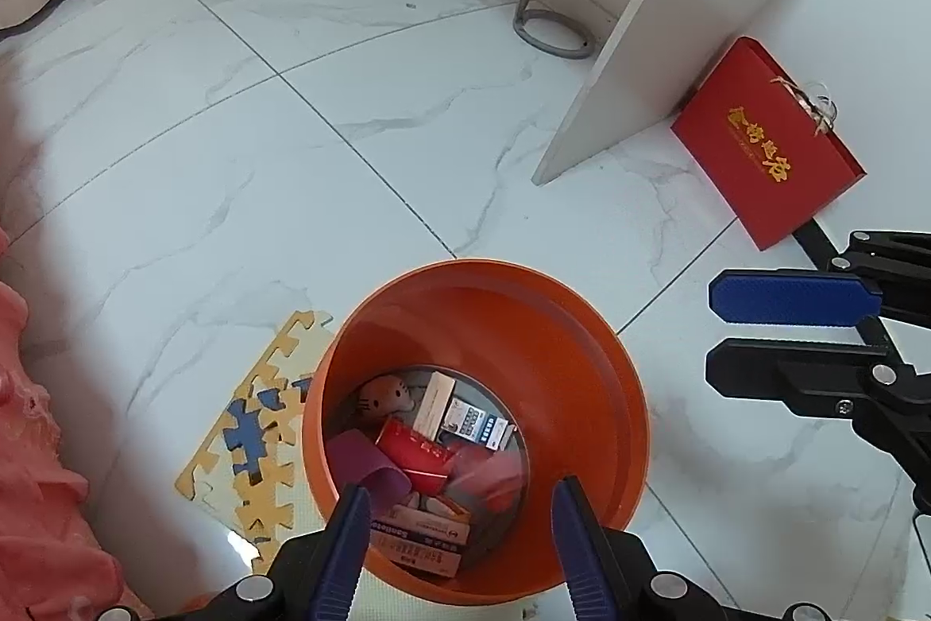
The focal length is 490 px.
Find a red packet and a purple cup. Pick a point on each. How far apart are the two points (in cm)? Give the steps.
Red packet: at (412, 459), depth ~ 52.1 cm
Purple cup: at (367, 463), depth ~ 50.5 cm
Difference in the image plane ~ 4.7 cm
Depth difference = 52.1 - 50.5 = 1.6 cm
Total distance = sqrt(difference in the image plane**2 + depth difference**2) = sqrt(4.7**2 + 1.6**2) = 5.0 cm
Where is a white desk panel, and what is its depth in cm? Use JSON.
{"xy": [661, 17], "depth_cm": 48.8}
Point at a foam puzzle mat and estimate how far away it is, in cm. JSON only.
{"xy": [248, 447], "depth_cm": 55.7}
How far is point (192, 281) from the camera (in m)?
0.632
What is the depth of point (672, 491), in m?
0.696
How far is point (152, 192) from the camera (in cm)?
65.6
